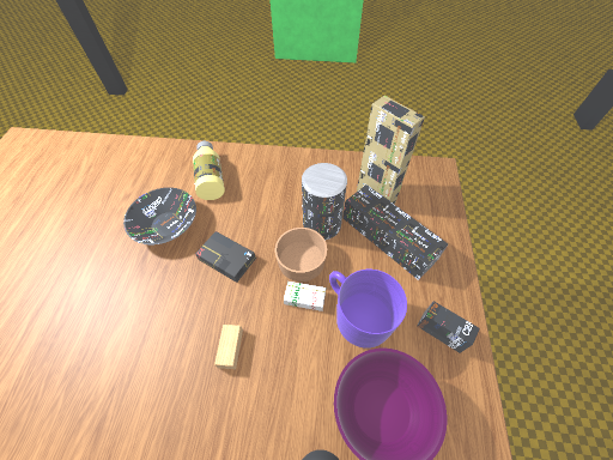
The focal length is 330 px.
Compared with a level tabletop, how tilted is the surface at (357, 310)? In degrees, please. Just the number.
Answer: 0
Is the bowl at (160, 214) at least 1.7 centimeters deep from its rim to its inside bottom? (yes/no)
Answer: Yes
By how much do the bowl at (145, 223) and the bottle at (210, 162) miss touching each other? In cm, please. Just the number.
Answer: 1.2
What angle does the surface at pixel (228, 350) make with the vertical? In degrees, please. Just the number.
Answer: 89
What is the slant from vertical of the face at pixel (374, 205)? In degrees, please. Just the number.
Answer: 90
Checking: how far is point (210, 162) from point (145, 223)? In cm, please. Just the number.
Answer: 15.4
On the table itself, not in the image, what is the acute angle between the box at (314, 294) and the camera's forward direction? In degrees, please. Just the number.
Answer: 78
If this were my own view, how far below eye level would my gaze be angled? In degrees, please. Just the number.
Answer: 56
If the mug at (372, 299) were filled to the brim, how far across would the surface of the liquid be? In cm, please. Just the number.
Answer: 8.5
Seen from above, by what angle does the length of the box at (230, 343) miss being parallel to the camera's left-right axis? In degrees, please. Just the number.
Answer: 86
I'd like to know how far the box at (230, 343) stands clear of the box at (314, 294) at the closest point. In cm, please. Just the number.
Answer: 7.0
